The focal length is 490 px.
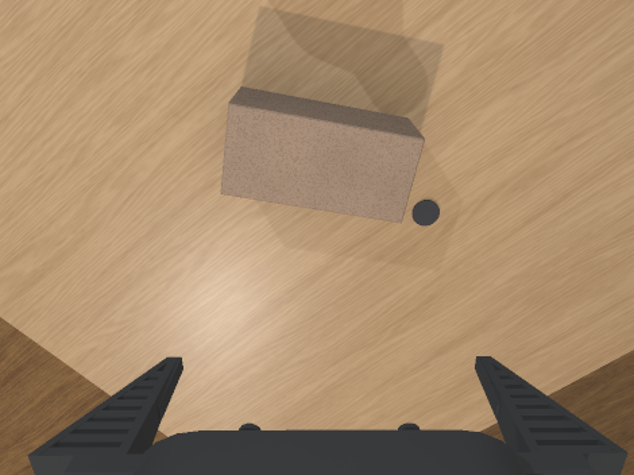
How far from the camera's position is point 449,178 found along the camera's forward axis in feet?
1.164

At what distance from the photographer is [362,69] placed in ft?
1.056

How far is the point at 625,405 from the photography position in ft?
5.410

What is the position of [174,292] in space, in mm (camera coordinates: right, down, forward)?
(-114, 45, 395)

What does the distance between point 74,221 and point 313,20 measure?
0.735 ft

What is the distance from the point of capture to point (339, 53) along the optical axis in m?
0.317

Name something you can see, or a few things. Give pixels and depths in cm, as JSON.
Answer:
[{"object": "coin", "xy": [425, 212], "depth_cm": 36.4}, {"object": "box", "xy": [319, 155], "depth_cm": 28.8}]

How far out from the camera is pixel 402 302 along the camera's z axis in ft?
1.319

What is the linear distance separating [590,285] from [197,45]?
35.3cm

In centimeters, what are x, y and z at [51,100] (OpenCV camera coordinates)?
(-17.4, -9.0, 33.0)

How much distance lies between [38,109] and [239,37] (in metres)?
0.143

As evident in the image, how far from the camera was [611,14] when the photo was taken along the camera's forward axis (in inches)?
12.12

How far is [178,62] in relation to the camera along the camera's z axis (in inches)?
12.58

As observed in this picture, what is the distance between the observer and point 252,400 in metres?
0.448
